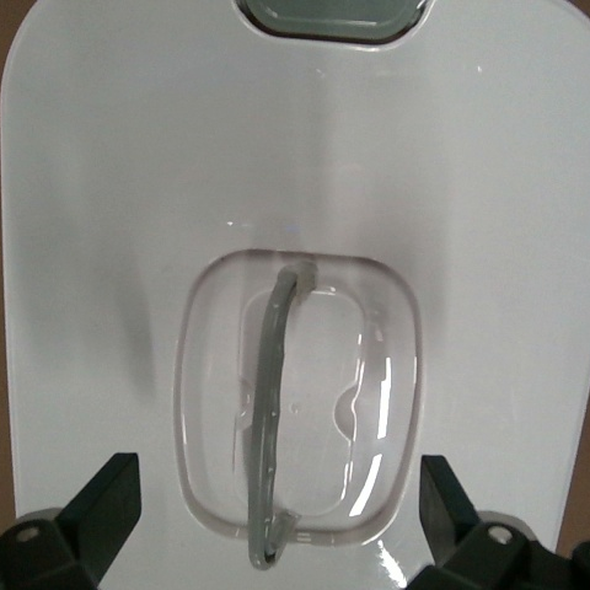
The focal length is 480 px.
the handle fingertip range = 71 mm
